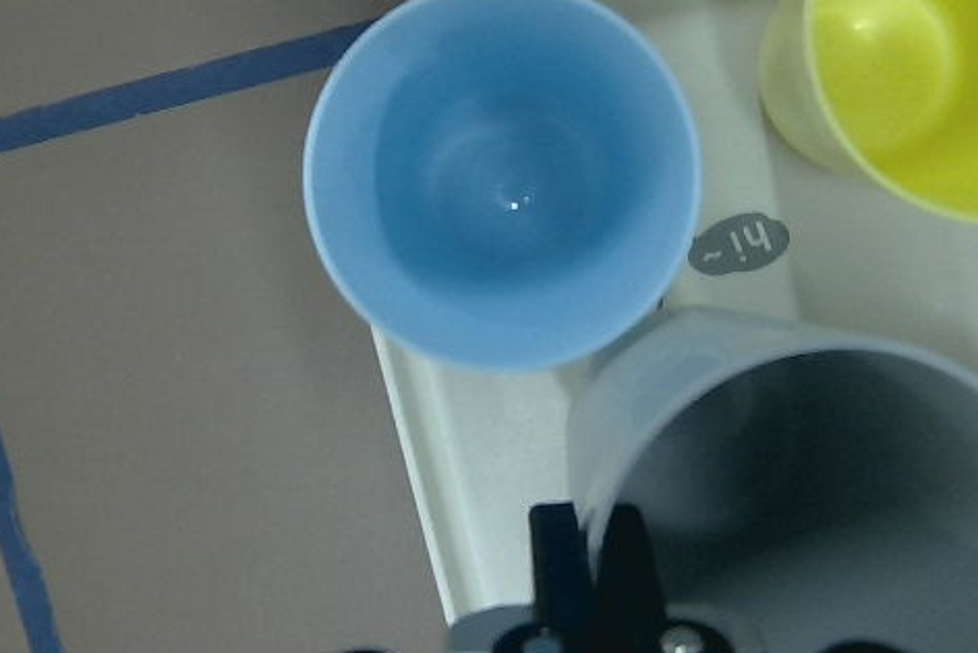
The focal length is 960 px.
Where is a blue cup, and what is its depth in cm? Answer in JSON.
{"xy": [506, 154], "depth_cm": 26.4}
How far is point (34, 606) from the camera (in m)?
0.279
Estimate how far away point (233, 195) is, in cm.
27.3
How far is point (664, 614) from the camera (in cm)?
12.1
